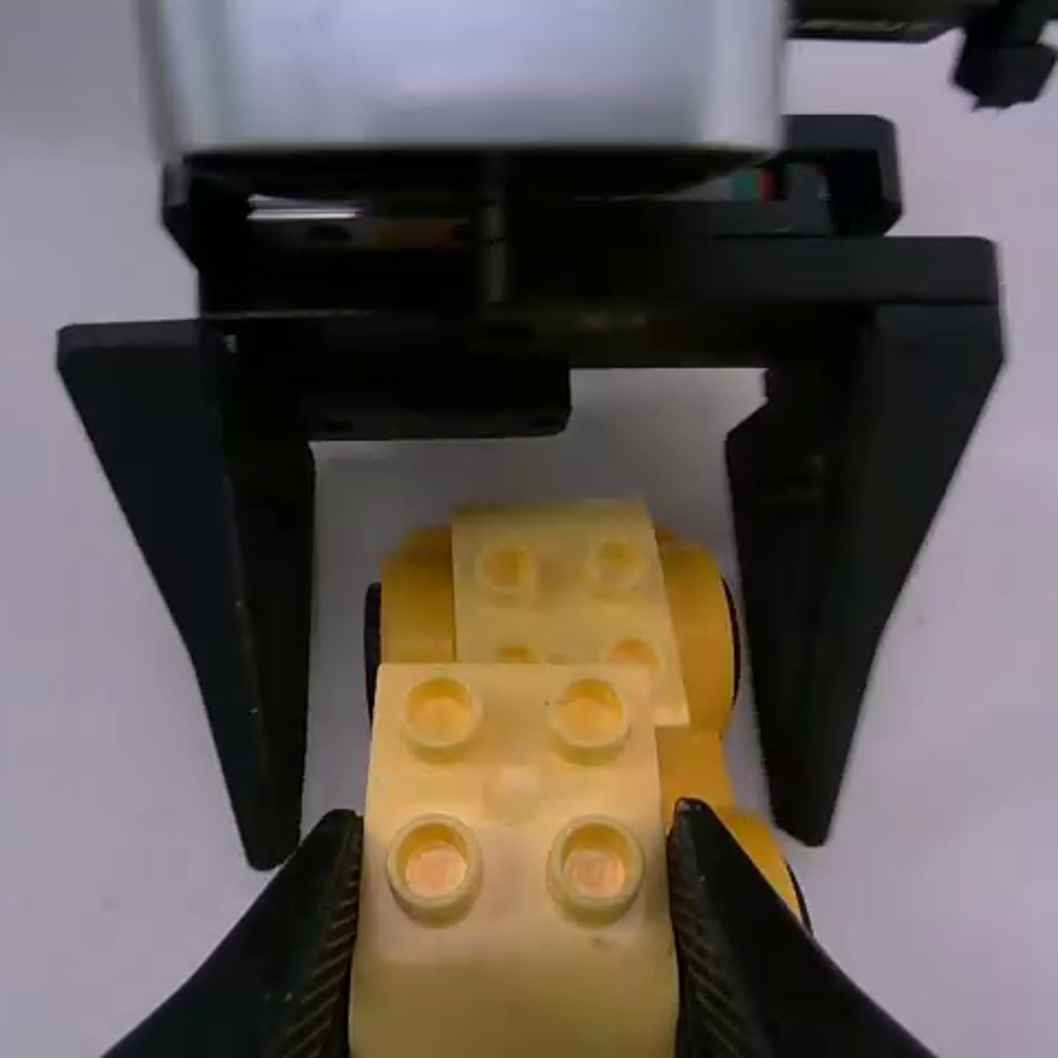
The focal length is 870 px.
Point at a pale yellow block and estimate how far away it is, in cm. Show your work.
Pixel: (560, 583)
Edge pixels: (455, 621), (668, 611)
Apparent span = √((668 - 455)² + (621 - 611)²) = 213 px
Real span ≈ 3.1 cm
Distance from the camera = focal length × real span / apparent span = 870 × 3.1 / 213 = 12.7 cm
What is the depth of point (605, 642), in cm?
12.2
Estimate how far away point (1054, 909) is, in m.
0.145
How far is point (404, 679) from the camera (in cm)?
10.2
